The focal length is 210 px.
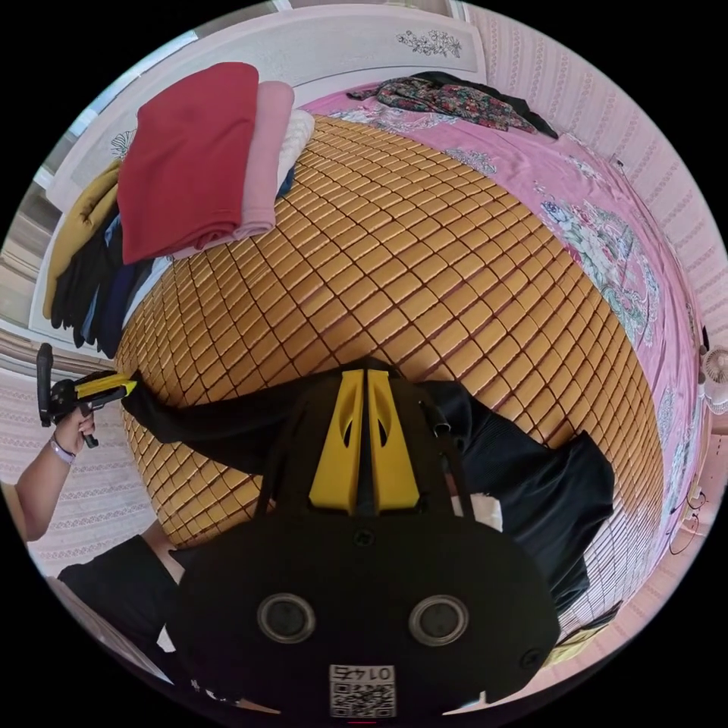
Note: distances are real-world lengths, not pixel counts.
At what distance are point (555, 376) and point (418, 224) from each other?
23.6cm

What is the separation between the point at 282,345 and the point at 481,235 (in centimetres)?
27.0

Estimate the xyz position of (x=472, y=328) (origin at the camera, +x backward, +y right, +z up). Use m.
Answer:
(-0.194, 0.107, 0.041)

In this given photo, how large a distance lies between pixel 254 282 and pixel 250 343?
81mm

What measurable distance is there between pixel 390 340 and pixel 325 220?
0.606ft

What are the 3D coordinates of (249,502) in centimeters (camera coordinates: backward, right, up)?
(-19.8, -13.5, -15.4)

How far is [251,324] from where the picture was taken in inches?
8.91

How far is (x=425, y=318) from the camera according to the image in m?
0.199

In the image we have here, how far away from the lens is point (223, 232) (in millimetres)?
195

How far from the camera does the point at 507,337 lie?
0.622 ft

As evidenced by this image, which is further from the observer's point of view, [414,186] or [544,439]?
[414,186]

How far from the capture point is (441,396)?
17.5cm

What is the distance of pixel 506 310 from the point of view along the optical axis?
0.634ft

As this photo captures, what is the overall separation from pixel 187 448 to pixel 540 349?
0.452m

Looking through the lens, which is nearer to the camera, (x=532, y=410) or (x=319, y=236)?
(x=532, y=410)

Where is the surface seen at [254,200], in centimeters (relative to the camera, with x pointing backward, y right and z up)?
(-19.6, -13.9, 21.3)

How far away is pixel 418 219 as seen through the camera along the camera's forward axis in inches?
8.56

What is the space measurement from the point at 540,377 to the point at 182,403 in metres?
0.439

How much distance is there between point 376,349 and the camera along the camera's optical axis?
201 millimetres

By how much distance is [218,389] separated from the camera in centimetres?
22.0
